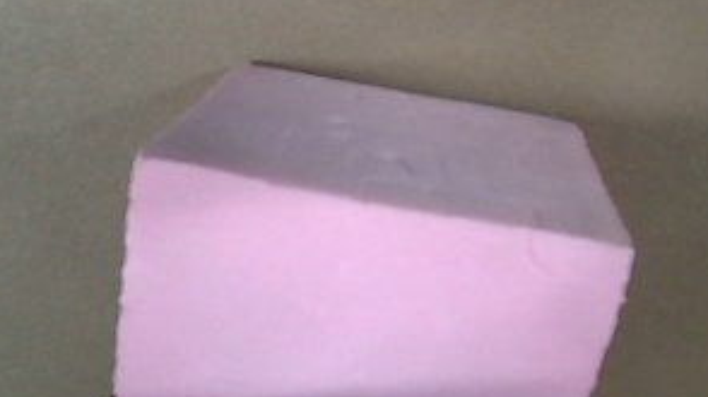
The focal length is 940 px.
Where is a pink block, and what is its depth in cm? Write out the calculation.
Location: (379, 275)
Opposite edges: (125, 297), (590, 387)
Size in pixels = sqrt((590 - 125)^2 + (387 - 297)^2) = 474 px
Physical size ≈ 6.2 cm
Distance = focal length * physical size / size in pixels = 940 * 6.2 / 474 = 12.3 cm
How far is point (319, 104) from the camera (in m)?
0.155
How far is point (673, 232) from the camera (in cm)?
17.7
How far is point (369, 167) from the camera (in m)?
0.131
